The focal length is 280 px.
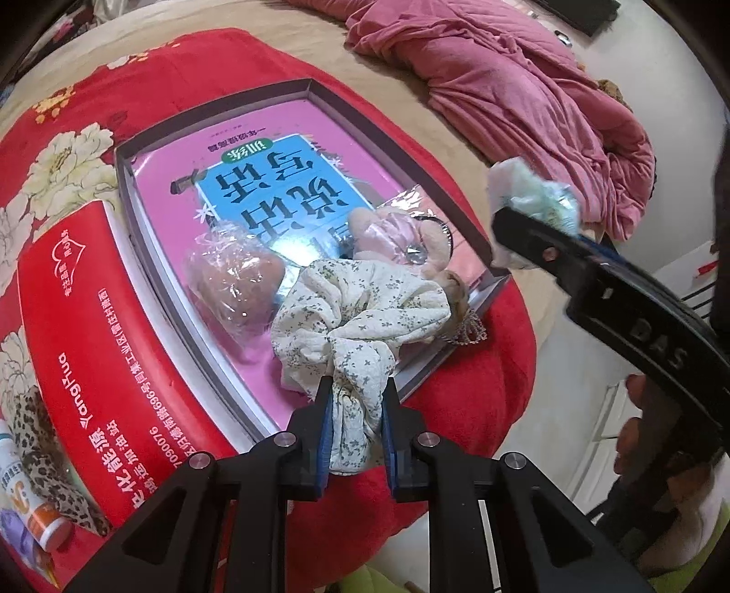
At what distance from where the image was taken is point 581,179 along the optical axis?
1.063ft

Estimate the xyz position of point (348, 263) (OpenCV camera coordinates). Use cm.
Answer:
(-0.6, -2.4, 13.8)

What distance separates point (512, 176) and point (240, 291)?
0.152 metres

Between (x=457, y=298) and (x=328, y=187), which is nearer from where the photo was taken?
(x=457, y=298)

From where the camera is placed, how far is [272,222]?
0.201 m

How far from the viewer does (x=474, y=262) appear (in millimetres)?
228

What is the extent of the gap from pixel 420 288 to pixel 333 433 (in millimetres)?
75

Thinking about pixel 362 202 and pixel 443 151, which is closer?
pixel 362 202

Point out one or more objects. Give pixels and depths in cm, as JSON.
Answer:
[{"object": "box", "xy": [132, 219], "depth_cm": 14.8}, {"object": "floral scrunchie", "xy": [360, 314], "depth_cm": 12.4}]

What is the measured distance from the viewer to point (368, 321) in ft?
0.389

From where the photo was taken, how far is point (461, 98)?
0.977 feet

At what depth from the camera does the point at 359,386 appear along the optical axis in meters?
0.104

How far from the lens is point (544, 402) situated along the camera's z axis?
883 millimetres

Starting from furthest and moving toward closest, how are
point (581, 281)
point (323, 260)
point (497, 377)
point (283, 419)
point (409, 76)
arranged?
point (409, 76) → point (497, 377) → point (283, 419) → point (323, 260) → point (581, 281)

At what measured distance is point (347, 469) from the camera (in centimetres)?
9.9

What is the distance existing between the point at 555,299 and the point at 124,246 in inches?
16.76

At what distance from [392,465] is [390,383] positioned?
0.139ft

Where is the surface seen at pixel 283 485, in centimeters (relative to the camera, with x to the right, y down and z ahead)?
(-2.1, 4.6, 6.3)
